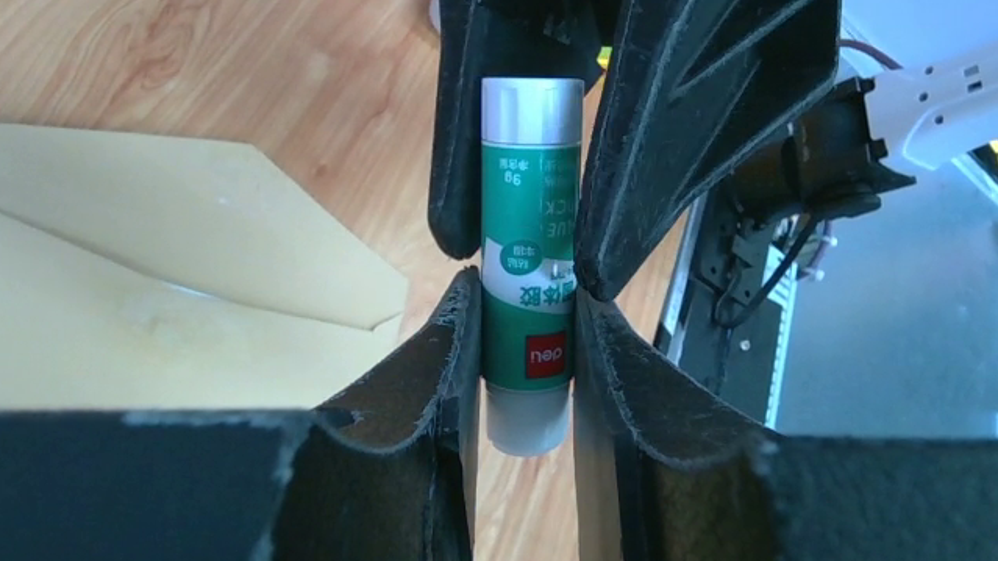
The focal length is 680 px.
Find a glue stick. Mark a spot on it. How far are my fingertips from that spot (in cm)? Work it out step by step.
Where the fingertips would meet: pixel (532, 289), depth ≈ 14.9 cm
Glue stick: pixel (528, 105), depth ≈ 12.4 cm
Forward = object depth − fingertip depth = 12.4 − 14.9 = -2.5 cm
Right of the fingertips ≈ 0.0 cm
Down from the fingertips ≈ -3.7 cm
Total distance = √(forward² + right² + down²) = √((-2.5)² + 0.0² + (-3.7)²) = 4.5 cm
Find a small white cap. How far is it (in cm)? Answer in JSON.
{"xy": [523, 413], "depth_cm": 13.5}
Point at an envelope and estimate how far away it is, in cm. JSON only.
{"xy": [124, 274], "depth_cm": 32.2}
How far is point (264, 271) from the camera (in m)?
0.36
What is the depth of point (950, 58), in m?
0.43
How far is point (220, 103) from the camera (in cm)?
37.0
